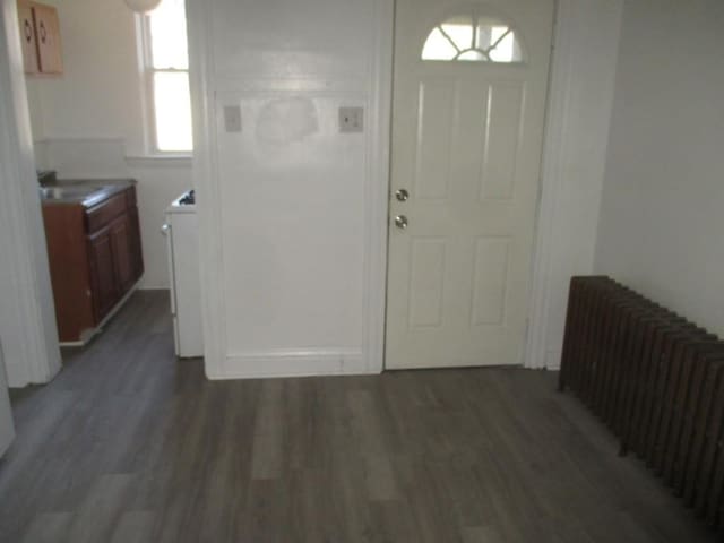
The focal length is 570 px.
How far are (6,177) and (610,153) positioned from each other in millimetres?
3215

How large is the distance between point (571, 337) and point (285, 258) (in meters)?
1.63

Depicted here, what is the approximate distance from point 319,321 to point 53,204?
73.5 inches

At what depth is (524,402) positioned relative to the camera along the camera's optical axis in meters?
3.12

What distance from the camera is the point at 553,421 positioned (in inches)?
115

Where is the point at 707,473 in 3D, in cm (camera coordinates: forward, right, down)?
(204, 123, 72)

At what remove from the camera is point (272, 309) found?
129 inches

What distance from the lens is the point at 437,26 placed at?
3.00 m

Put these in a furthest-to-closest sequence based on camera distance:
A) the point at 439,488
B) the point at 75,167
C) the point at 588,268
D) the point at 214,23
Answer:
the point at 75,167, the point at 588,268, the point at 214,23, the point at 439,488

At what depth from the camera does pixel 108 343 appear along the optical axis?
12.5 ft

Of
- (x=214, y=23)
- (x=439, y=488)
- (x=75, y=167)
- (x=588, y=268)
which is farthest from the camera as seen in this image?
(x=75, y=167)

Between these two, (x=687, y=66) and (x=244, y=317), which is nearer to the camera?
(x=687, y=66)

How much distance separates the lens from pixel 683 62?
8.27 feet

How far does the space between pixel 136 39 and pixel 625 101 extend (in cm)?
359

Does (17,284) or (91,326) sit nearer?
(17,284)

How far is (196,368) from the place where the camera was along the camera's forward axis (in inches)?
136

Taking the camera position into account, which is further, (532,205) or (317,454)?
(532,205)

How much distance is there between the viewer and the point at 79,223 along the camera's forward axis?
3650 mm

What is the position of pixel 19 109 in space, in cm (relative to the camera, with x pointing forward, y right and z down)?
(298, -179, -85)

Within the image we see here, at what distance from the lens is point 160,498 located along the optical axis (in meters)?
2.31

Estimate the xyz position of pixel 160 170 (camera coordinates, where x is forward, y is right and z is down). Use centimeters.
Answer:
(474, -168, -84)

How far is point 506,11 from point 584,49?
469 millimetres

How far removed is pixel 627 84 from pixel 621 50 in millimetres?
205
